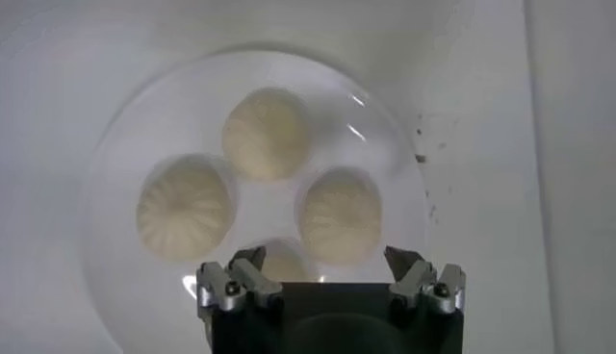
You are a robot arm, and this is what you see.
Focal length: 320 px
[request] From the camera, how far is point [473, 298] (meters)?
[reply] Depth: 0.330 meters.
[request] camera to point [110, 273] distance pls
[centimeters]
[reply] I'd say 27.5 centimeters.
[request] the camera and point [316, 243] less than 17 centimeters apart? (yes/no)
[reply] No
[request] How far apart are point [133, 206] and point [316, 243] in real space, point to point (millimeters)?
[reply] My estimate is 169 millimeters.
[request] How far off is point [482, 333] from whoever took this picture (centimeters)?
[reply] 33.0 centimeters.
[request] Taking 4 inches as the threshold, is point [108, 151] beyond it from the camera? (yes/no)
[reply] Yes
